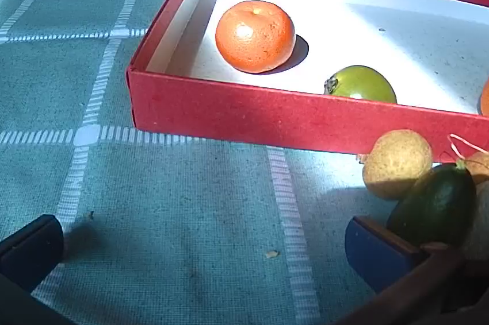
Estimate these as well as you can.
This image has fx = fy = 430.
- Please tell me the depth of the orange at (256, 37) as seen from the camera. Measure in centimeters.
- It's 21.9 cm away.
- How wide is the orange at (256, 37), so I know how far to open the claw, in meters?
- It's about 0.043 m across.
